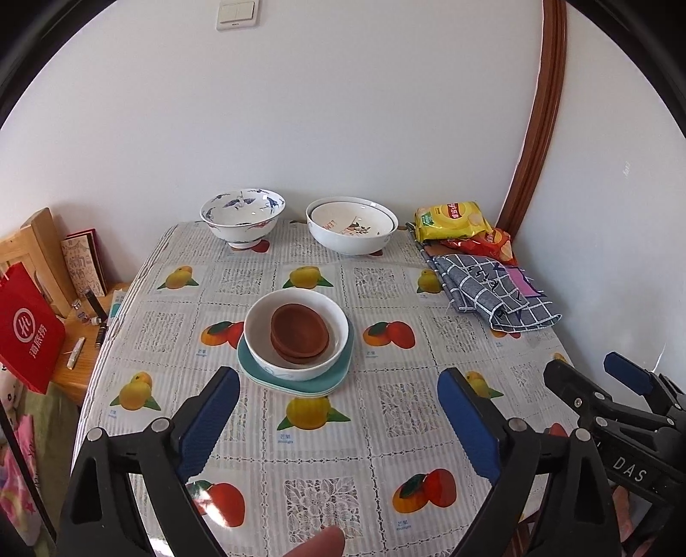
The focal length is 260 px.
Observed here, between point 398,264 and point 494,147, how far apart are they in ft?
1.55

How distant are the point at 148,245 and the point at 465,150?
36.38 inches

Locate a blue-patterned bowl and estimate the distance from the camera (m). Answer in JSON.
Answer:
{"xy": [242, 217], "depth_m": 0.566}

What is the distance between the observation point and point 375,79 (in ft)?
1.42

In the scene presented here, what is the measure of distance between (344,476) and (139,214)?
0.76m

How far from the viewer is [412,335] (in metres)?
0.41

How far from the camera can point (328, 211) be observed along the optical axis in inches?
23.30

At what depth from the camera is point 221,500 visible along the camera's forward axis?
20.2 centimetres

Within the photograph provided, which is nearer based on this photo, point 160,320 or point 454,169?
point 160,320

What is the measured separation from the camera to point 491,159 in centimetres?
58.2

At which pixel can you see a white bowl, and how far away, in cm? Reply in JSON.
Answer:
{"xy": [261, 342], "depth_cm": 29.7}

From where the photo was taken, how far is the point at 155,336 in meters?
0.34

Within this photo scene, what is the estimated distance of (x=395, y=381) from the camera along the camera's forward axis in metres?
0.35

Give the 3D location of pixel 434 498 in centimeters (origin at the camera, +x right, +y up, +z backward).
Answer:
(11.3, -23.5, -22.8)

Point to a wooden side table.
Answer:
[88,360]

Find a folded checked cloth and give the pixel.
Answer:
(493, 291)

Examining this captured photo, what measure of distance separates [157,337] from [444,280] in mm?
525

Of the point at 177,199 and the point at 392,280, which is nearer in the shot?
the point at 392,280

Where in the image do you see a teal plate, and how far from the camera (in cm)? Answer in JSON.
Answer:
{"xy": [332, 380], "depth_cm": 29.3}

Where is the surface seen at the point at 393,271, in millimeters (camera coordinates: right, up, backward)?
(108, 53, -510)

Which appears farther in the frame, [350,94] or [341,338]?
[350,94]

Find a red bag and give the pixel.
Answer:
[25, 330]

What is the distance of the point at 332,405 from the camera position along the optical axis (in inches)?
12.28
